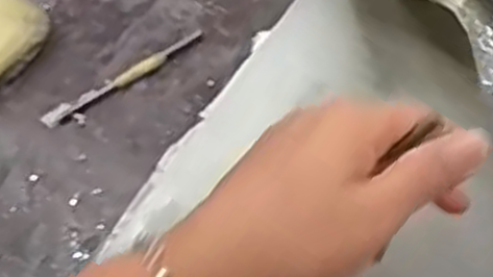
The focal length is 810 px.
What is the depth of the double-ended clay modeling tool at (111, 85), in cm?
47.9
